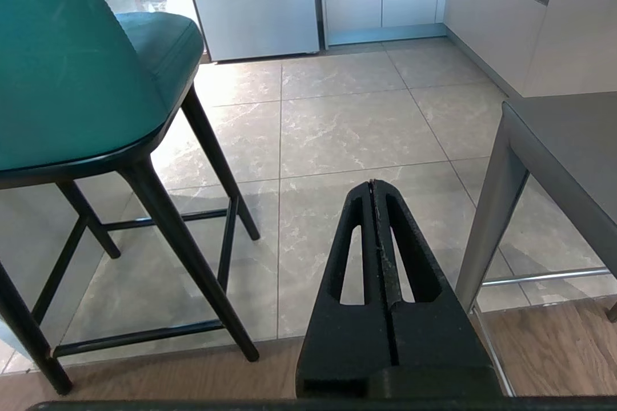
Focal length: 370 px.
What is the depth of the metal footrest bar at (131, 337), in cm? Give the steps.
Real size ≈ 32.9 cm
Edges: (53, 351), (221, 323)
Size in pixels = √((221 − 53)² + (351 − 323)²) = 170 px
Distance = focal length × real size / size in pixels = 370 × 32.9 / 170 = 71.6 cm
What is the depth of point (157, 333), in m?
0.72
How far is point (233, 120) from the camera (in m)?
1.59
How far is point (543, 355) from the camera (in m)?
0.79
